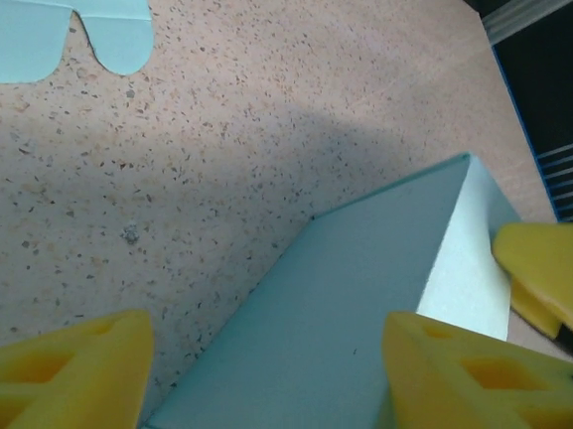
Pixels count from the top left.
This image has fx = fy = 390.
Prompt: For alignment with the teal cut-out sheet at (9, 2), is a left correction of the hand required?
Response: Yes.

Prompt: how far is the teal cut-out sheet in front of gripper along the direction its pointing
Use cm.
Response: 11.6 cm.

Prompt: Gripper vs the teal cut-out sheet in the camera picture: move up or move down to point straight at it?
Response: Up.

